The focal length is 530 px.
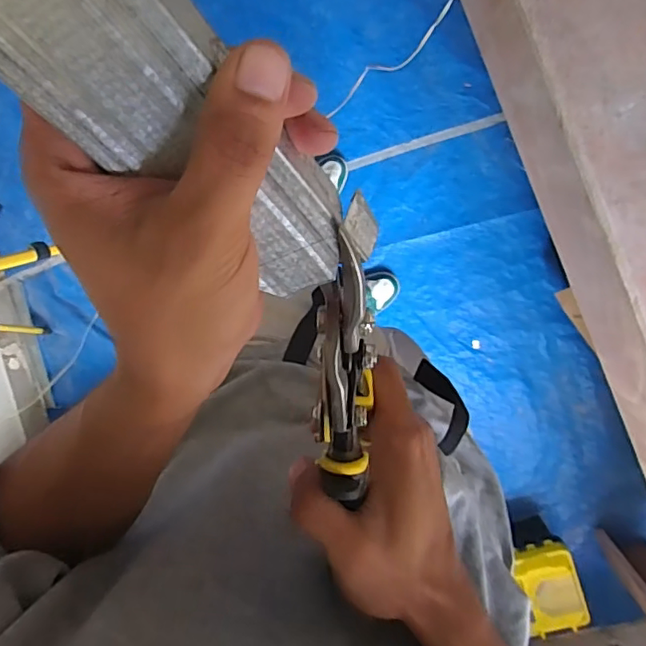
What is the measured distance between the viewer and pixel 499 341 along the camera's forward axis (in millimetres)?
1499

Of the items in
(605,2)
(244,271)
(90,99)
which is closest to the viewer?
(90,99)

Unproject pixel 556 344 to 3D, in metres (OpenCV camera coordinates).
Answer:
(0.622, 0.042, 1.461)

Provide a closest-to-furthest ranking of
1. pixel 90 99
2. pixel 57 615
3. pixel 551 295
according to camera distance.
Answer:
pixel 90 99
pixel 57 615
pixel 551 295

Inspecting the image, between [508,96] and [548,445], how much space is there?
3.303 ft

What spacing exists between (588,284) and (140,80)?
2.902ft

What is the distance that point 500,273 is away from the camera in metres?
1.443

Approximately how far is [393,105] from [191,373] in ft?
4.374

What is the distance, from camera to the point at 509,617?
0.461 metres

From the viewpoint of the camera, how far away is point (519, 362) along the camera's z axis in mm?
1505

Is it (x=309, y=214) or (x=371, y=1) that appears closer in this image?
(x=309, y=214)

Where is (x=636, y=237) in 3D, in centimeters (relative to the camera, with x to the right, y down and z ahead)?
(41.9, -12.2, 71.3)

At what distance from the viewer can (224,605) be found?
0.933ft

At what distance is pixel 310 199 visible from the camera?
165 millimetres

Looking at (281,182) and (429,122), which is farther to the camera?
(429,122)

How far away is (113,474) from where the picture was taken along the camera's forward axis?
258 mm

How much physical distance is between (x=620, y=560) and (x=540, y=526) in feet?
0.620

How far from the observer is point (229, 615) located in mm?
281

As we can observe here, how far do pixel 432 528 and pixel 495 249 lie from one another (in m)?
1.234

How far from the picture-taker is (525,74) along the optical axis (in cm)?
74.5

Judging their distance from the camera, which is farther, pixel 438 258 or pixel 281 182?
pixel 438 258

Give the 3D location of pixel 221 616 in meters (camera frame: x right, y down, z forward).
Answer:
(-0.049, 0.137, 0.278)

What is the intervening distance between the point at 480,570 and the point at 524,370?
1.150 m
